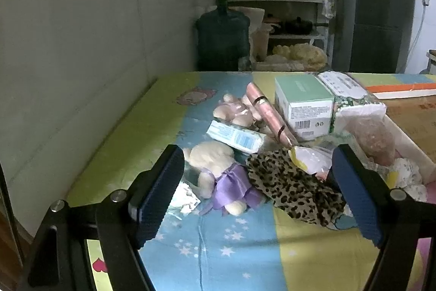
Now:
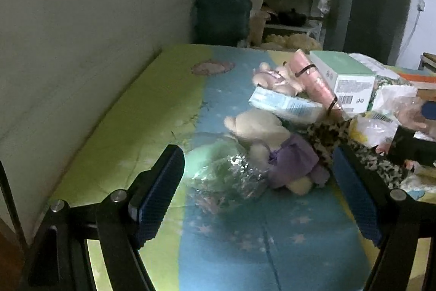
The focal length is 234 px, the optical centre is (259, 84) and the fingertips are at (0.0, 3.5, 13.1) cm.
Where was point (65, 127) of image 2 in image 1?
[67, 159]
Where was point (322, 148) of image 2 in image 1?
[256, 177]
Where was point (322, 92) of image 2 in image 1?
[271, 122]
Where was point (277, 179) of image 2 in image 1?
[217, 201]
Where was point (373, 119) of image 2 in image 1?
[313, 149]
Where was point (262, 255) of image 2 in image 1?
[194, 260]
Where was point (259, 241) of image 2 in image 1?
[195, 249]
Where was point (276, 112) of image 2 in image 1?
[228, 143]
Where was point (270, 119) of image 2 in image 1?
[219, 150]
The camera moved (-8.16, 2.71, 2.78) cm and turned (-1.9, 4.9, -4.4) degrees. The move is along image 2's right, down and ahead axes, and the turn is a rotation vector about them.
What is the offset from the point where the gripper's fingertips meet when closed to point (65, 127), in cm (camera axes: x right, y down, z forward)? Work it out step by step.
In image 1: (67, 159)
Lens distortion: too large to triangulate
Depth by eye: about 16.5 cm
Right of the camera: about -18.7 cm
Down from the camera: about 4.1 cm
Offset = (right, down, depth) - fingertips = (-18.7, 4.1, 16.5) - (0.0, 3.5, 13.1) = (-18.7, 0.6, 3.4) cm
Between the fingers? no
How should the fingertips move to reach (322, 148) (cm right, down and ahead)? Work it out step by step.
In image 1: (256, 177)
Lens distortion: small
With the camera's turn undone = (256, 177) rotated by (1.9, -4.9, 4.4) degrees = (229, 167)
Disparity in x = 229 - 322 = -93 px
Pixels from centre = 229 - 259 = -30 px
Depth = (focal length * move right - pixels from centre * move ahead) / disparity = (234 * (-8.16) - (-30) * 2.78) / (-93) = (-1909.44 - (-83.4)) / (-93) = -1826.04 / (-93) = 19.6 cm
Right of the camera: about 5.6 cm
Down from the camera: about 5.7 cm
Offset = (right, down, depth) - fingertips = (5.6, 5.7, 19.6) - (0.0, 3.5, 13.1) = (5.6, 2.2, 6.5) cm
Between the fingers? no
